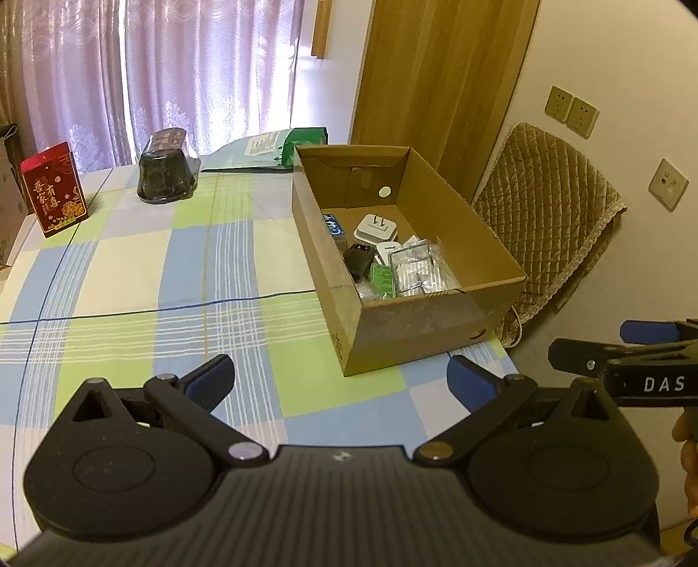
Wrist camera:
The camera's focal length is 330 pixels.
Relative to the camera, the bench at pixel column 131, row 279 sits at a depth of forty-one centimetres.
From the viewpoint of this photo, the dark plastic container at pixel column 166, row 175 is fifty-three centimetres away.
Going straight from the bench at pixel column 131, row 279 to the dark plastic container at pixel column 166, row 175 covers twenty-three centimetres.
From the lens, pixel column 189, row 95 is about one hundred twenty-three centimetres away.
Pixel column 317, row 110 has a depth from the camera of one hundred seven centimetres.
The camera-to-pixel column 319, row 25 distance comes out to eighty-three centimetres.
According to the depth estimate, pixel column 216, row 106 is one hundred thirty-one centimetres from the camera.
